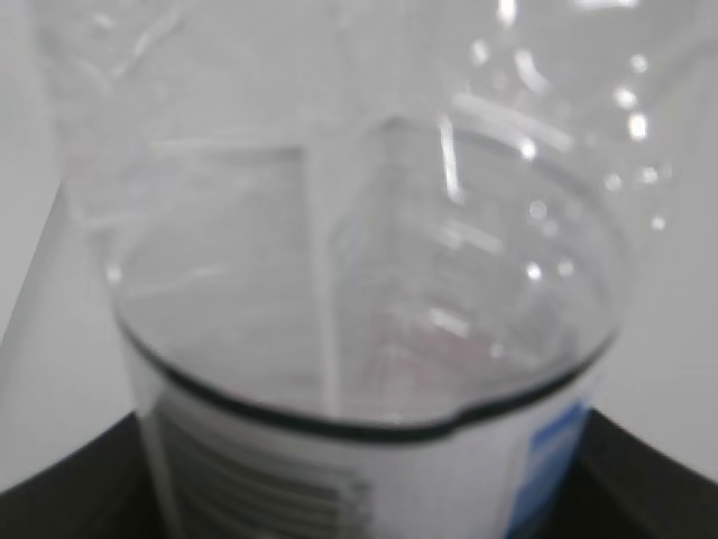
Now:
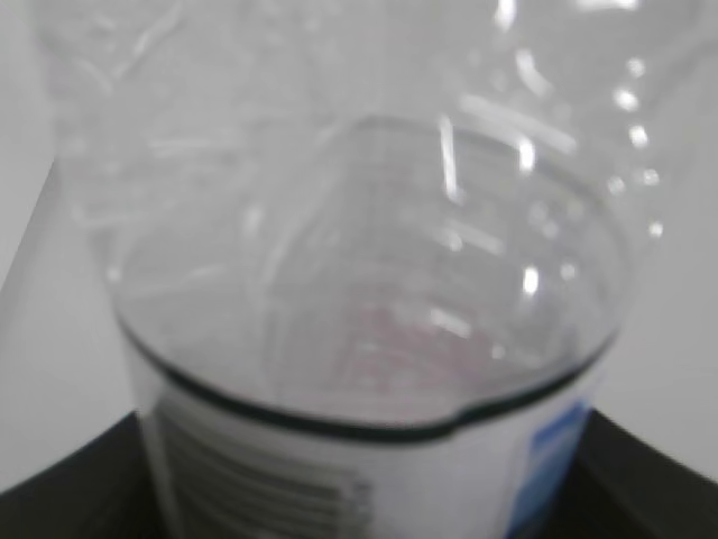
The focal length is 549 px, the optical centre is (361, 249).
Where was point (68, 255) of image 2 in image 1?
[82, 262]
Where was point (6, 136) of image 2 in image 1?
[17, 146]
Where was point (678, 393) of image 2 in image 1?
[693, 385]
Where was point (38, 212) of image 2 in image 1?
[51, 220]
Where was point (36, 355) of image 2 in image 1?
[53, 361]
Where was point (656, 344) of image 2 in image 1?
[670, 335]
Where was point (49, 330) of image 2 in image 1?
[65, 336]
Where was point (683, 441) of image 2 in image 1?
[700, 433]
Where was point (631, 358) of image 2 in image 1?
[644, 351]
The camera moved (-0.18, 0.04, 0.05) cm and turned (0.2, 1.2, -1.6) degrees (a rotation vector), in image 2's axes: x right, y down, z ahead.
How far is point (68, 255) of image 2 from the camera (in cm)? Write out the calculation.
Match in image 1: (82, 262)
Lens distortion: small
Without the rotation = (82, 262) rotated by (-0.2, -1.2, 1.6) degrees = (67, 256)
Disparity in x = 67 - 68 = -1 px, too small to triangulate
Estimated depth ~ 43.1 cm
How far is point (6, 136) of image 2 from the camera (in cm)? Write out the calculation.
Match in image 1: (17, 146)
Lens distortion: small
Without the rotation = (17, 146) rotated by (-0.2, -1.2, 1.6) degrees = (4, 137)
Disparity in x = 4 - 6 = -2 px, too small to triangulate
Estimated depth ~ 39.5 cm
